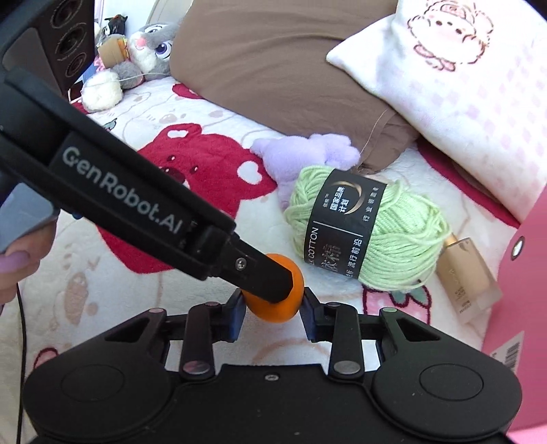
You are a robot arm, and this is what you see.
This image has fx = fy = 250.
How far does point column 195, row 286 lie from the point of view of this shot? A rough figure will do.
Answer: about 190mm
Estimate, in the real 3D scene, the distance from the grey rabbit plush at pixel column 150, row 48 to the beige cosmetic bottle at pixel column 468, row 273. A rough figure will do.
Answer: about 802mm
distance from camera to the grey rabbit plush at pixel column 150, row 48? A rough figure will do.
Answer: about 493mm
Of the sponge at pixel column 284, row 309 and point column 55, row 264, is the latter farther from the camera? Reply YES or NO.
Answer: YES
